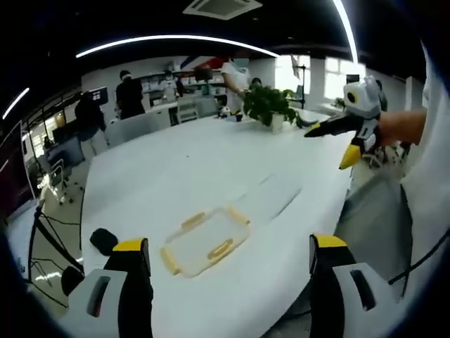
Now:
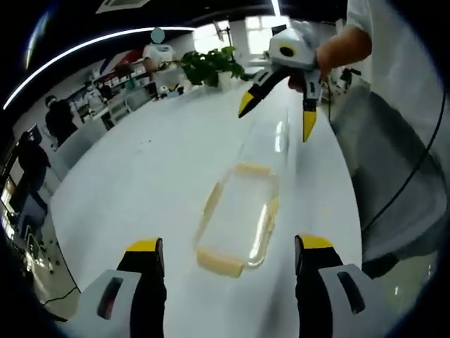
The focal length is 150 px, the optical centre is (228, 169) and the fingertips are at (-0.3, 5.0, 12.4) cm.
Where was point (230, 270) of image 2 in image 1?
[171, 268]
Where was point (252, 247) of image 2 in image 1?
[194, 264]
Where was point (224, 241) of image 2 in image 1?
[182, 251]
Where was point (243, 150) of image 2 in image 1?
[243, 198]
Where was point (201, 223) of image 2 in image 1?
[176, 233]
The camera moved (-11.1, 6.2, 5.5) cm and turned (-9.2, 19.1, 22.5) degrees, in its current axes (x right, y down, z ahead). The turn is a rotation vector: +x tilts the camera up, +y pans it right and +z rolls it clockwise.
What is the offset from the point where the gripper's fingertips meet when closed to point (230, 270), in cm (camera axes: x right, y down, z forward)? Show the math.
Same point in image 1: (171, 268)
Lens distortion: noticeable, but triangulation still works here
Corrected for the turn = (171, 268) rotated by (9.2, -19.1, -22.5) degrees = (158, 272)
Disparity in x = 158 - 230 = -72 px
Pixels from centre = 158 - 228 = -70 px
Depth = (focal length × move right - pixels from centre × move ahead) / disparity = (150 × (-11.1) - (-70) × 5.5) / (-72) = (-1665 - (-385)) / (-72) = -1280 / (-72) = 17.8 cm
Right of the camera ≈ 0.2 cm
Down from the camera ≈ 14.4 cm
Offset = (right, down, depth) - fingertips = (0.2, 14.4, 17.8) - (-0.3, 5.0, 12.4) = (0.5, 9.4, 5.4) cm
Between the fingers? no
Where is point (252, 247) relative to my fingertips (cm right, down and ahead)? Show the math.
Same point in image 1: (194, 264)
Lens distortion: noticeable, but triangulation still works here
Corrected for the turn = (194, 264) rotated by (9.2, -19.1, -22.5) degrees = (179, 255)
Disparity in x = 179 - 252 = -73 px
Pixels from centre = 179 - 228 = -49 px
Depth = (focal length × move right - pixels from centre × move ahead) / disparity = (150 × (-11.1) - (-49) × 5.5) / (-73) = (-1665 - (-269.5)) / (-73) = -1395.5 / (-73) = 19.1 cm
Right of the camera ≈ 3.4 cm
Down from the camera ≈ 11.1 cm
Offset = (right, down, depth) - fingertips = (3.4, 11.1, 19.1) - (-0.3, 5.0, 12.4) = (3.7, 6.1, 6.7) cm
Between the fingers? no
